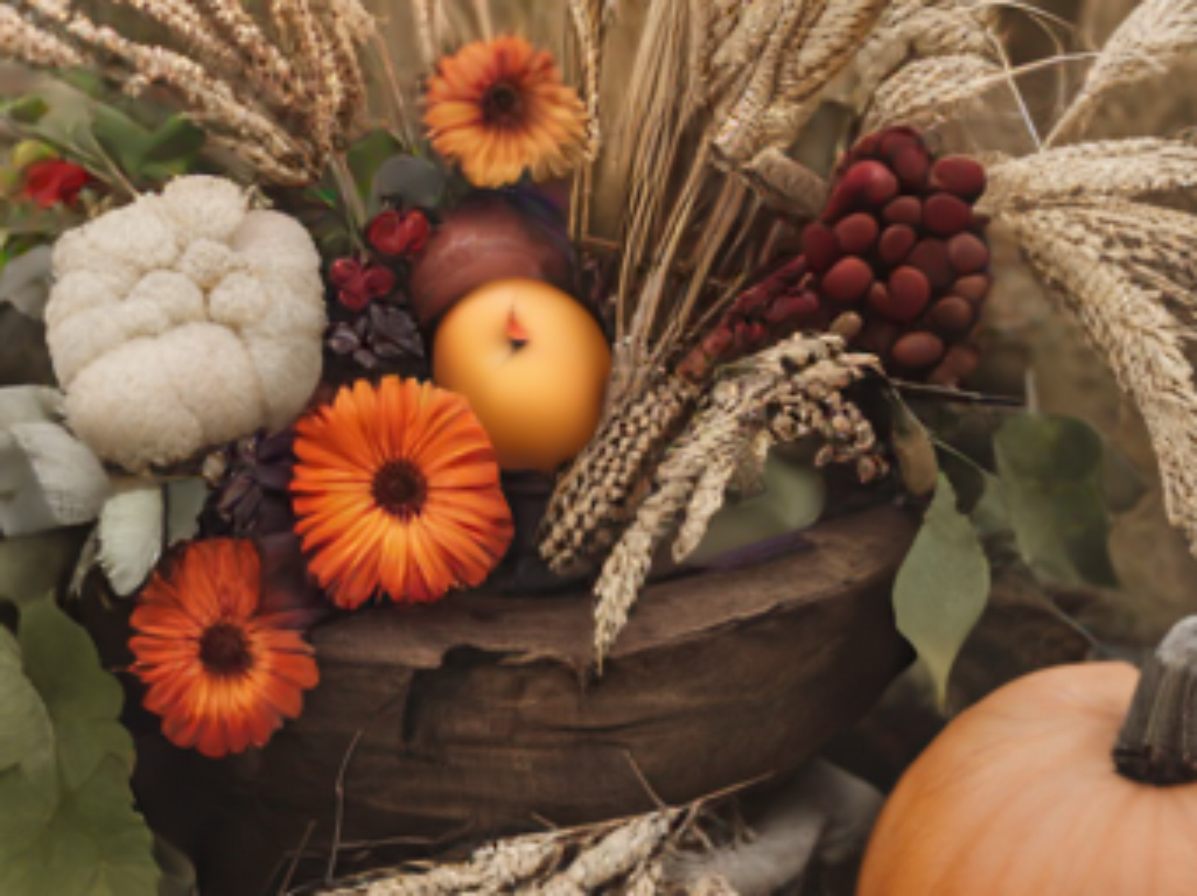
The red berry cluster @ (876, 267) and the orange marigold flower @ (397, 495) sit about 17.4 cm from each other.
distance from the wooden bowl @ (544, 712) to the point at (414, 593) is roughly 5.7 cm
By my estimate, the orange marigold flower @ (397, 495) is 79.2 cm from the camera.
Measured point to point, the peach @ (526, 369) and the white cauliflower head @ (183, 323) are 11.5 cm apart.
The real-world distance between the point at (502, 96) and the point at (404, 817) is approximately 24.4 cm.
Seen from the camera, the white cauliflower head lies at a depth of 81.3 cm.
Relative to the camera, the peach sits at a depth of 81.1 cm.
